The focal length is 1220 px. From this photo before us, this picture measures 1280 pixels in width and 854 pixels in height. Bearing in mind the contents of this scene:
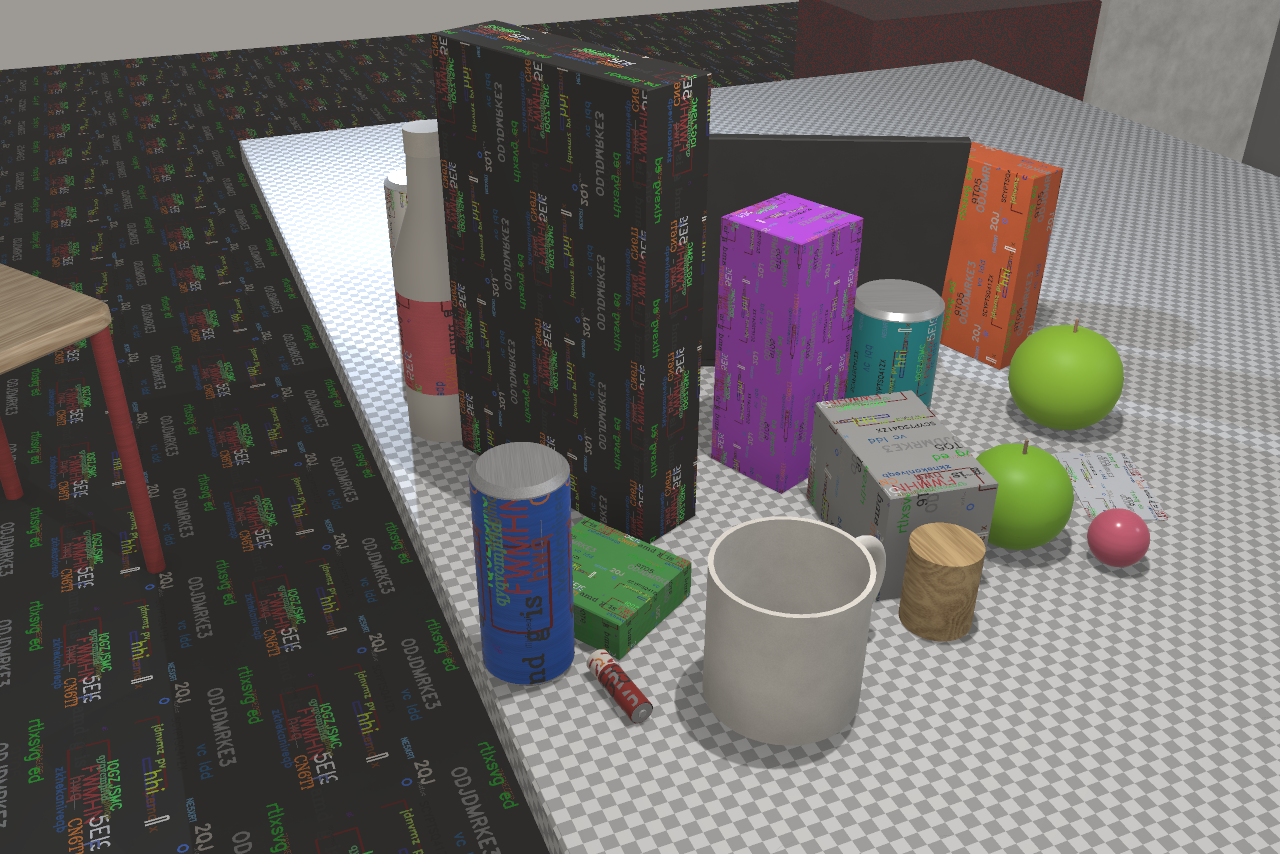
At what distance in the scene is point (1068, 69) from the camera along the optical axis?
2585 mm

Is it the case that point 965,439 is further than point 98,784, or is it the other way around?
point 98,784

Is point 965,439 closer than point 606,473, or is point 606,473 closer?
point 606,473

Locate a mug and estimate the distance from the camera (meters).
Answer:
(784,653), 0.618 meters

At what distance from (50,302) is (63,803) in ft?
2.290

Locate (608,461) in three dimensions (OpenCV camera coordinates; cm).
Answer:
(-2.0, 2.2, 79.1)

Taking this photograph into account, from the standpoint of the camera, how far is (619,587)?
28.44 inches

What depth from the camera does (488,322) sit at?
82.6 cm

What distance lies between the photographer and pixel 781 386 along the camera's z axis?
0.818m

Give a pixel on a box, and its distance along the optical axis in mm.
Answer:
(781,332), 801 mm

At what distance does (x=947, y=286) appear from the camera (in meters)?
1.034

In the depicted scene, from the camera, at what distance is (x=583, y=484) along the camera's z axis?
82.0 centimetres

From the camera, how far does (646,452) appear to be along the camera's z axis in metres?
0.765

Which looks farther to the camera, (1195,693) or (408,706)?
(408,706)

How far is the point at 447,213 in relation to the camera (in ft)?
2.666

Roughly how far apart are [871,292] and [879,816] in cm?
38.4

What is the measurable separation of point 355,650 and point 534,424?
1.083 m

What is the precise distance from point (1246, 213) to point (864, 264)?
2.085 ft

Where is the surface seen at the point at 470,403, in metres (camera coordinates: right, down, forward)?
(-0.122, -0.017, 0.879)
